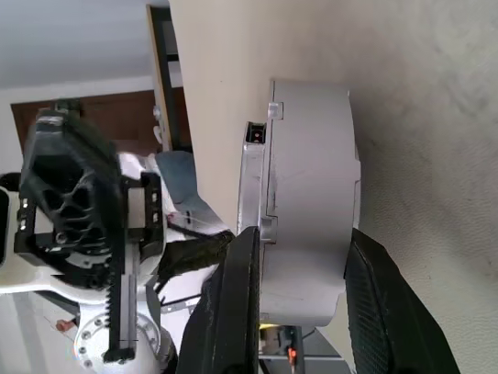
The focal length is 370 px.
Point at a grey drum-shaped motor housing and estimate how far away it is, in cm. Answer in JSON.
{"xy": [299, 181], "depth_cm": 9.0}
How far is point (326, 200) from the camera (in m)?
0.089
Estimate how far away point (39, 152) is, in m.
0.111
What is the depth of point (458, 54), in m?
0.105
